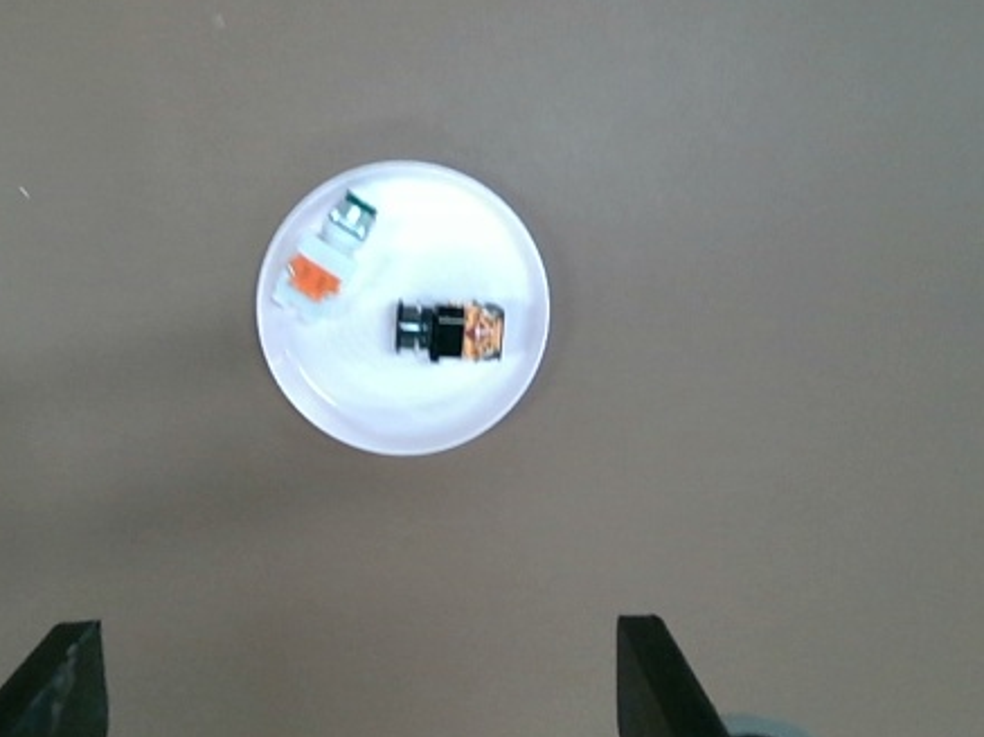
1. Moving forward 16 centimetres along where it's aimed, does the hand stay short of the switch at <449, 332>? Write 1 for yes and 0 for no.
1
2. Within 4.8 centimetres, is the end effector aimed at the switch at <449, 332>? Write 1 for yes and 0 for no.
1
